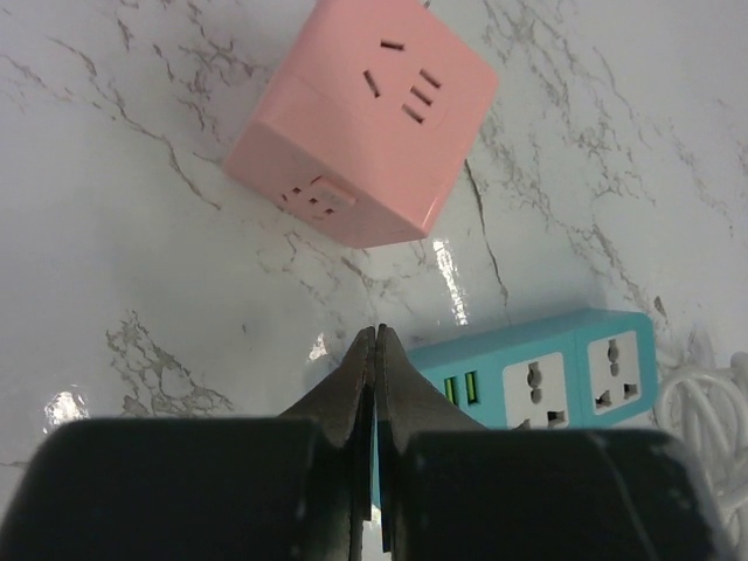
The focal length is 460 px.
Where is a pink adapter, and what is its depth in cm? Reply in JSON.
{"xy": [357, 139], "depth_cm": 12.2}
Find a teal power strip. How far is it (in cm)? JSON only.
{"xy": [577, 368], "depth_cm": 19.9}
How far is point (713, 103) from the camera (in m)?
0.301
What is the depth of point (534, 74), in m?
0.230
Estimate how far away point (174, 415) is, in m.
0.156
